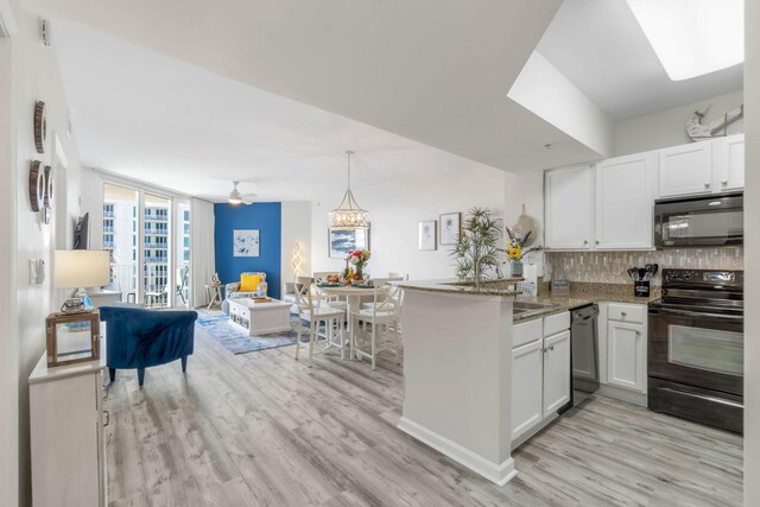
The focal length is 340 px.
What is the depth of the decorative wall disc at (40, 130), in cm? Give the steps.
Opposite edges: (40, 100), (39, 153)
Real span: about 27.7 cm
Apparent span = sqrt((40 - 39)^2 + (153 - 100)^2) = 53 px
Distance = focal length * real span / apparent span = 340 * 27.7 / 53 = 177.7 cm
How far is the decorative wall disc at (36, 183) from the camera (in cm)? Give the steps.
Opposite edges: (35, 160), (35, 212)
Real span: about 25.0 cm
Apparent span = 212 - 160 = 52 px
Distance = focal length * real span / apparent span = 340 * 25.0 / 52 = 163.5 cm
